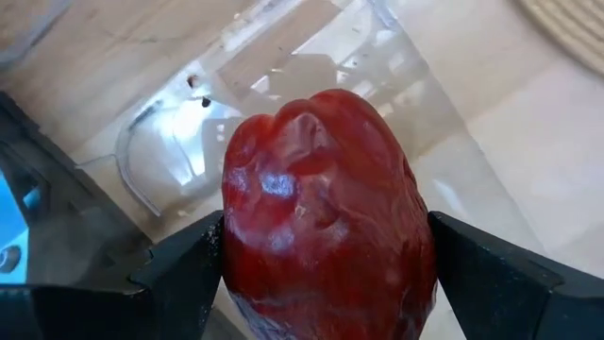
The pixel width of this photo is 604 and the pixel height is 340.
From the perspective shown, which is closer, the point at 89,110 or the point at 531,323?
the point at 531,323

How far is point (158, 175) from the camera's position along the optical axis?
150mm

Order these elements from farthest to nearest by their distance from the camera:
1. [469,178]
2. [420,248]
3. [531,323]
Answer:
[469,178], [420,248], [531,323]

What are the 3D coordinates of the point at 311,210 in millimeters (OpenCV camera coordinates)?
(2, 9, 75)

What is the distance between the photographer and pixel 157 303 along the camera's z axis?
64mm

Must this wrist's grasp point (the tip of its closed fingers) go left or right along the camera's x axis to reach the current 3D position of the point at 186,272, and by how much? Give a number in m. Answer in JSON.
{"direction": "left", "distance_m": 0.039}

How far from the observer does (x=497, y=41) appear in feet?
0.444

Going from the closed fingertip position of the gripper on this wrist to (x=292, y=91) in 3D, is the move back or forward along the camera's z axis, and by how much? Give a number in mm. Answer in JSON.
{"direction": "forward", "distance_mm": 30}

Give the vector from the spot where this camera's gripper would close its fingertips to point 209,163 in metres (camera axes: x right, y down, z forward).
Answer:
(-0.056, -0.023, 0.039)

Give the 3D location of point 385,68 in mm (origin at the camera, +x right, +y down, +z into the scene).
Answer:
(37, -47, 138)

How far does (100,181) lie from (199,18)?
93 millimetres

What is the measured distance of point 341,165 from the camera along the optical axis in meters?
0.079

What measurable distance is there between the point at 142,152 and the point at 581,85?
0.689ft

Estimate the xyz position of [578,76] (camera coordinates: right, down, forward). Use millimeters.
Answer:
(127, -44, 140)

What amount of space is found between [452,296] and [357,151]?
0.173ft

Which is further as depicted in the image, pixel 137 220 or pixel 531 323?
pixel 137 220

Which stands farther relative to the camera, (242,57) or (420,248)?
(242,57)

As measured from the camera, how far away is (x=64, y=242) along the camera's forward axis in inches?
4.69

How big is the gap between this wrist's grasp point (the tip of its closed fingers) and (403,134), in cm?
6.5

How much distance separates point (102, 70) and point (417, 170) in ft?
0.508

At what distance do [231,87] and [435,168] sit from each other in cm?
10.6

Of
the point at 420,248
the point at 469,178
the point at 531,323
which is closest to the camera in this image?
the point at 531,323

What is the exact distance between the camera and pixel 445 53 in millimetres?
137

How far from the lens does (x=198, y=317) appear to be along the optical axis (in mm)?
83

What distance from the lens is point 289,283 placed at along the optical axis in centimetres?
7.7

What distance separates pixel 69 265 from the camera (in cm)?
11.6

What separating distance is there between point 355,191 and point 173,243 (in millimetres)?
48
